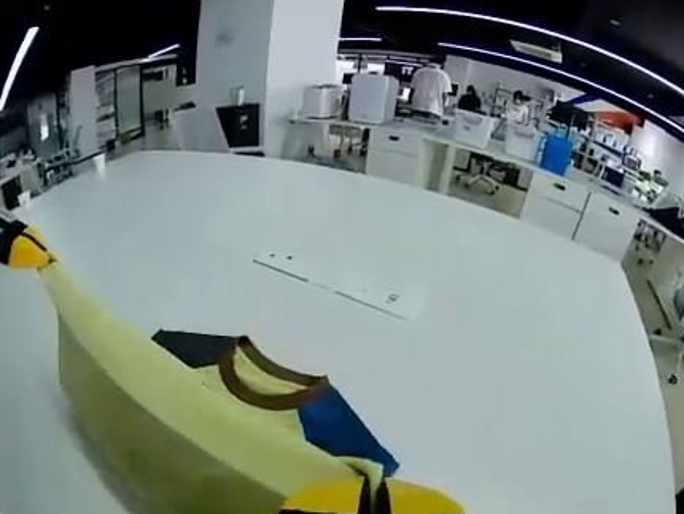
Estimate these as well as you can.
Prompt: Estimate how far from the lens the collar at column 264, row 379 is. Round it. Say it as you would aloud.
Response: thirty-four centimetres

Prompt: Not the pixel distance, the real one: how far is the spot at column 465, row 51 from the spot at column 225, row 349? Round it. Say it as you would aloud.
Response: seven hundred eight centimetres

Prompt: How far back from the lens is the spot at column 465, row 51? Round it. Say it as you would aloud.
Response: five hundred forty-four centimetres

Prompt: Tell me which of the spot at column 96, row 253 and the spot at column 269, row 193 sits nearer to the lens.
Response: the spot at column 96, row 253

Prompt: Tell me: the spot at column 204, row 217 or the spot at column 357, row 312, which is nearer the camera?
Response: the spot at column 357, row 312

